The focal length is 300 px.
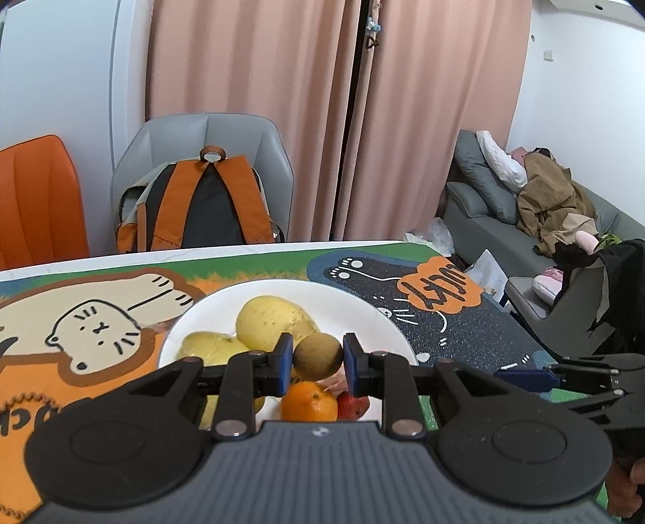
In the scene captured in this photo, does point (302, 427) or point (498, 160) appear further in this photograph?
point (498, 160)

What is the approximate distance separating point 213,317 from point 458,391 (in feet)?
0.749

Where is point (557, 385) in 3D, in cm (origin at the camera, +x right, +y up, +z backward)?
(18.1, -8.9, -16.1)

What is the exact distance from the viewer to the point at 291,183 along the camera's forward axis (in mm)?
700

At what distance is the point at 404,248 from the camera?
0.491 metres

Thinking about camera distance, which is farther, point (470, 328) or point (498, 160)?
point (498, 160)

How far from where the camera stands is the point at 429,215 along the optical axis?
2.015 metres

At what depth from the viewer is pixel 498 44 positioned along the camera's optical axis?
1.368m

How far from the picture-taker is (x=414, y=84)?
54.65 inches

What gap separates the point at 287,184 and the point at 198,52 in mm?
928

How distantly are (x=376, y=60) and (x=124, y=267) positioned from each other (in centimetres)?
149.1

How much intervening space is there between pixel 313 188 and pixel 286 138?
11.87 inches

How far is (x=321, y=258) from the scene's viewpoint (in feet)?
1.413

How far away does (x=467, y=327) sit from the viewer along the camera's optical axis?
0.337 meters

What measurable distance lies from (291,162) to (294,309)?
135.7 centimetres

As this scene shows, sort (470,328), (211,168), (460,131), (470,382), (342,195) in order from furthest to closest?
(460,131) → (342,195) → (211,168) → (470,328) → (470,382)

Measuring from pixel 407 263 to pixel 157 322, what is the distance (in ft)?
1.176

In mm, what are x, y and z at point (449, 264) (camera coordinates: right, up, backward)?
(219, 7, -470)

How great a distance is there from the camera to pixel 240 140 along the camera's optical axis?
2.284 ft

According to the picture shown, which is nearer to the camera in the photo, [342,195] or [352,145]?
[352,145]

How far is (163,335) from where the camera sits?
0.265 metres

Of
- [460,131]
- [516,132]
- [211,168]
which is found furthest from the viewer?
[516,132]

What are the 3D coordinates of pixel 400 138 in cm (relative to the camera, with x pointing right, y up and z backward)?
(46.5, 74.6, -156.0)
